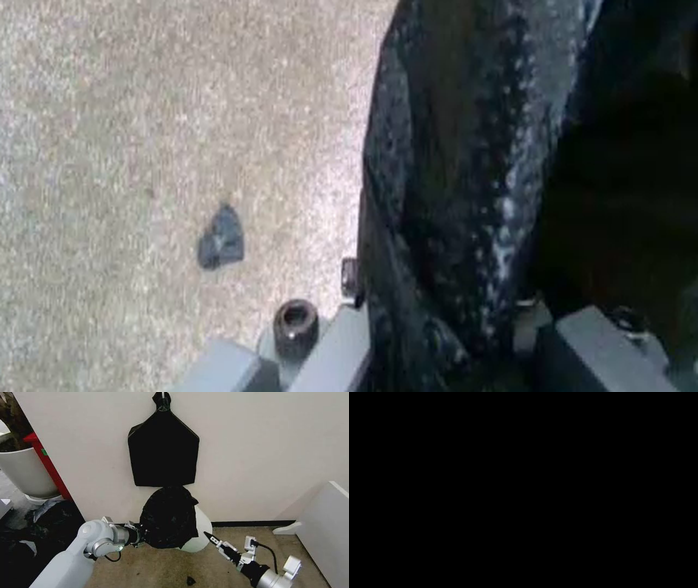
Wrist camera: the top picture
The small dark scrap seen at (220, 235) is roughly 3.8 cm across.
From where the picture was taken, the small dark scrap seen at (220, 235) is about 44.1 cm away.
